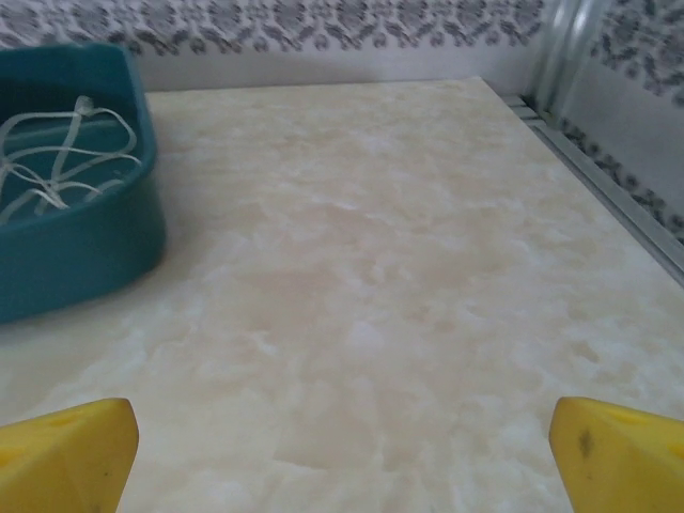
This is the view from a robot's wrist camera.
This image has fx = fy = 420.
**Question:** Tell me: the point at (x=452, y=35) or the point at (x=519, y=284), which is nearer the camera?
**Answer:** the point at (x=519, y=284)

**Question:** From this vantage point, how far off is the point at (x=386, y=384)?
**Answer:** 19.2 centimeters

**Question:** How far from the camera would you say the point at (x=233, y=212) is?
**Answer:** 28.3 centimeters

**Question:** Which is nearest the camera out of the point at (x=316, y=292) and the point at (x=30, y=34)?
**Answer:** the point at (x=316, y=292)

**Question:** Please determine how far apart the point at (x=30, y=34) and the point at (x=386, y=384) are.
**Answer:** 44.4 centimeters

**Question:** What's the spatial distance between the point at (x=233, y=212) and the point at (x=452, y=35)?
**Answer:** 30.9 centimeters

**Question:** Can you tell if the point at (x=417, y=104) is more than 70 centimeters away from the camera? Reply YES or NO.
**Answer:** NO

